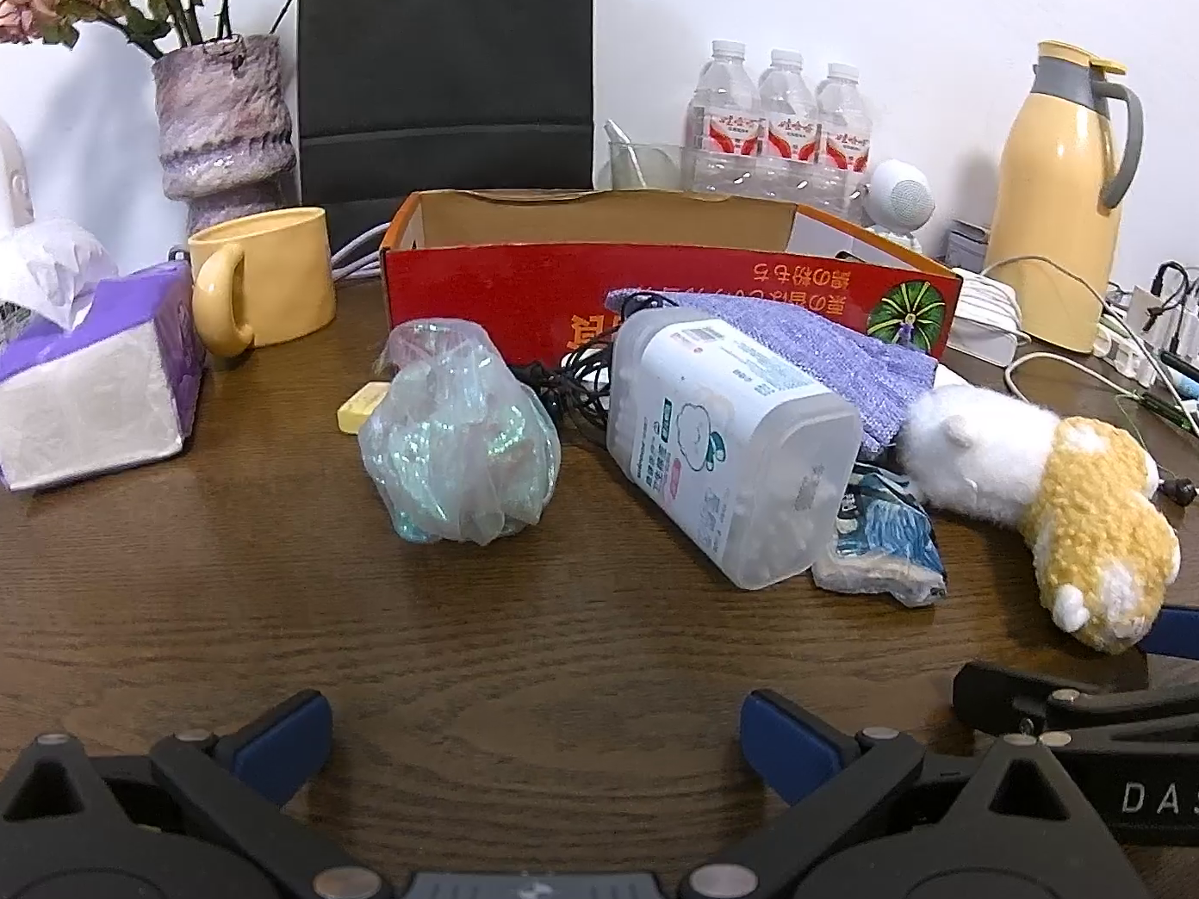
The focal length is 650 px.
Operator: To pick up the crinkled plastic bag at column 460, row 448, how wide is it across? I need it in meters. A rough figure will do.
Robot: 0.06 m.
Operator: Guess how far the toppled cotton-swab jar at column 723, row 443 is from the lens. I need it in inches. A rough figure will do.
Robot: 7 in.
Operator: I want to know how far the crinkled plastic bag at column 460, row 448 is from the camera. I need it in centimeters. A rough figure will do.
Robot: 18 cm.
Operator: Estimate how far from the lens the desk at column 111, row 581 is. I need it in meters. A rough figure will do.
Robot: 0.20 m.
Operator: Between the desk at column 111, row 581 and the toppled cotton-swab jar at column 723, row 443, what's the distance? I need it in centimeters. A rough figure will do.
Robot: 21 cm.
